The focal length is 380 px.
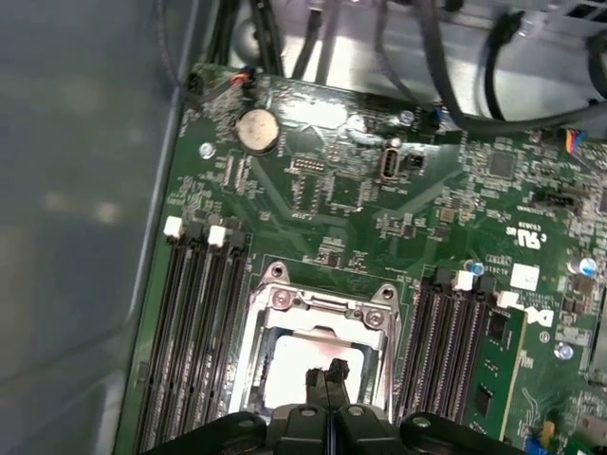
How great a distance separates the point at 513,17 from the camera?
0.198m

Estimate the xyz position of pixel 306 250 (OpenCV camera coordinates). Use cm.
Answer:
(0.2, 0.9, 19.0)

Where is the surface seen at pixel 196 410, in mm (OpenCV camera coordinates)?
(-53, 90, 188)

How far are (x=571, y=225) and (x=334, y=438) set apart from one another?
0.540ft

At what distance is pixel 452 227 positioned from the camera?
0.190 metres

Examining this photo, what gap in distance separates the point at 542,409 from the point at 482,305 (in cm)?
6.4

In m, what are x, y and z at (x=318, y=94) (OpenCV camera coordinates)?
(0.008, -0.070, 0.191)

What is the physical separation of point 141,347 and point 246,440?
11.8 centimetres

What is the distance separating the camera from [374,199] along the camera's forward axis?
0.624 feet

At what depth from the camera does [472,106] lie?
20.4 centimetres

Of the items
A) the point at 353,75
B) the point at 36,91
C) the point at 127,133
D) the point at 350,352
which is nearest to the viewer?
the point at 36,91

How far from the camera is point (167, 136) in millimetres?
184

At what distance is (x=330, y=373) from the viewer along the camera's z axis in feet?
0.514

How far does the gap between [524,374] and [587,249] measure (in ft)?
0.235

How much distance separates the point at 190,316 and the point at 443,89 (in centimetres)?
15.5

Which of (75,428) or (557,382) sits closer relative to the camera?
(75,428)

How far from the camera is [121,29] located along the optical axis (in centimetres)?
12.9

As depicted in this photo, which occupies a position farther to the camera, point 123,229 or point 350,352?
point 350,352

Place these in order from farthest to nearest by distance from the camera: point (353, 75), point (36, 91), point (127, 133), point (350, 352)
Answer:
point (353, 75) → point (350, 352) → point (127, 133) → point (36, 91)

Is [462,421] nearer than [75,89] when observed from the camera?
No

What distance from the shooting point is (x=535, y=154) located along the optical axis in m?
0.190

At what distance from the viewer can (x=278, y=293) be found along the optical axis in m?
0.184

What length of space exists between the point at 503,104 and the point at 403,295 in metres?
0.118
